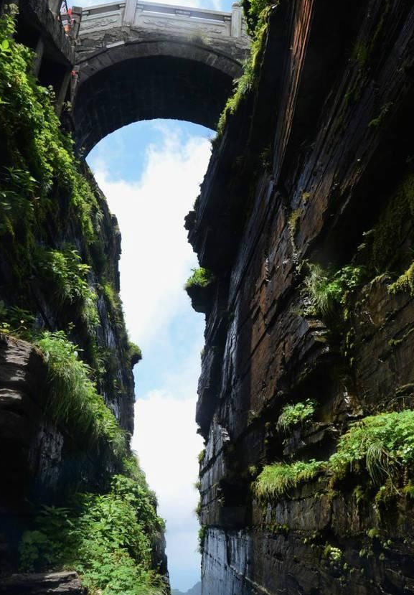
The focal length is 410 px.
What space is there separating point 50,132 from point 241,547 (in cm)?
850

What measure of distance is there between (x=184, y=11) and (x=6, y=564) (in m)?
18.9

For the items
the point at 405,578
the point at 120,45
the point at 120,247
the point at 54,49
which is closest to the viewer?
the point at 405,578

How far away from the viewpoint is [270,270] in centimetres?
720

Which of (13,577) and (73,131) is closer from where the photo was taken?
(13,577)

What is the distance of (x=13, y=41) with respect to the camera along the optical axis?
685 centimetres

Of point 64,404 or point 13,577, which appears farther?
point 64,404

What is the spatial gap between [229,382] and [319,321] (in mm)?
5276

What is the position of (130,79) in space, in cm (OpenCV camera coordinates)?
(-287, -825, 1506)

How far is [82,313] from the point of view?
784cm

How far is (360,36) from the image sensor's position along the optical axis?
16.1 feet

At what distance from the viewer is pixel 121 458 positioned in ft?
34.8

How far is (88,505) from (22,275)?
3.62 metres

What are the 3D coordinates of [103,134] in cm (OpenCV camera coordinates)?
(-416, -656, 1610)

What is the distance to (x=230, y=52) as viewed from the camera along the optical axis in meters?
15.0

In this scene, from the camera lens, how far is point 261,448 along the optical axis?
22.0 ft

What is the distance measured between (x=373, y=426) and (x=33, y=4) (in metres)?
11.3

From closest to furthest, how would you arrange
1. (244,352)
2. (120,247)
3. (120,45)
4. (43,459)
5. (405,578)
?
(405,578), (43,459), (244,352), (120,45), (120,247)

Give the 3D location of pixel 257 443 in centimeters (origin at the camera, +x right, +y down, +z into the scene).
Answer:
(86, 247, 698)

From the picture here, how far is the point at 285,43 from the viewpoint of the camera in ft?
23.2

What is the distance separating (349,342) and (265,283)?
307cm

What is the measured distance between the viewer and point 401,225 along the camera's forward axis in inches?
153

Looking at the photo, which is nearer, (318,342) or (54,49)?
(318,342)
